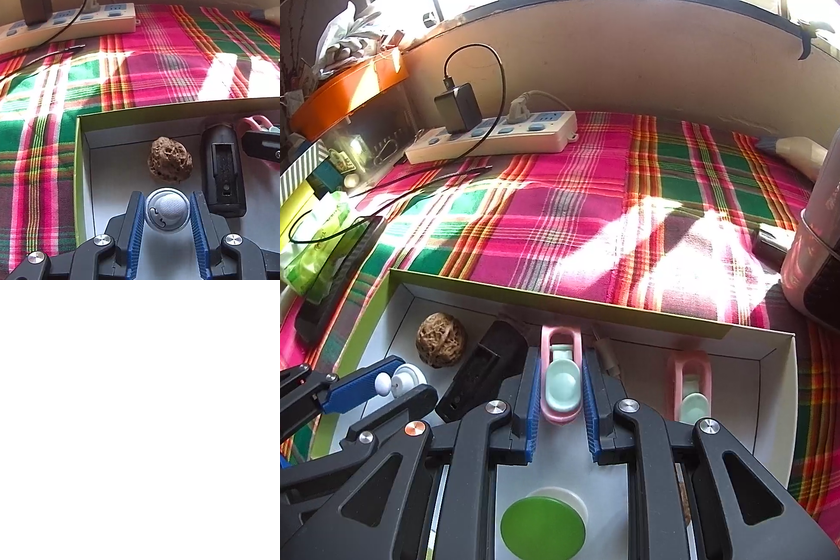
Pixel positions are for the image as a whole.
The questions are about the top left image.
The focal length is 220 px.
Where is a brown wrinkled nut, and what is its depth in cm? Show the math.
Pixel: (169, 160)
Edges: (148, 157), (192, 166)
Size in the image = sqrt((192 - 148)**2 + (166 - 157)**2) = 45 px
True size ~ 2.8 cm
Depth = focal length * true size / size in the image = 220 * 2.8 / 45 = 13.7 cm
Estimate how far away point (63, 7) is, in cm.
35.6
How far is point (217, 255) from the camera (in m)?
0.072
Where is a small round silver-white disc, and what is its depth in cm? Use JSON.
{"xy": [167, 211], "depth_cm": 10.7}
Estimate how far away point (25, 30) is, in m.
0.247
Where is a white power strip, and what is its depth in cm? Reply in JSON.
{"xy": [68, 32], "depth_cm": 26.0}
